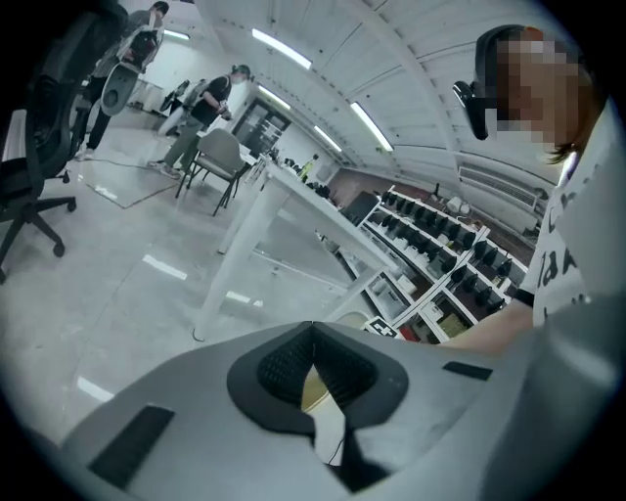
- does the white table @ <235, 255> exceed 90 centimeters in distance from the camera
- no
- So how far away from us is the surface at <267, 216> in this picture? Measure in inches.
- Depth: 12.8 inches.
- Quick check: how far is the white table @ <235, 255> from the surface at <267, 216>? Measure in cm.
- Around 14.1 centimeters, point to point.
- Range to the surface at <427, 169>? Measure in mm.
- 2646 millimeters or so.
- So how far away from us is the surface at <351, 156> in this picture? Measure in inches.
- It's about 178.9 inches away.
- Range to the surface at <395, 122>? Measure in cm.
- It's about 214.5 centimeters away.
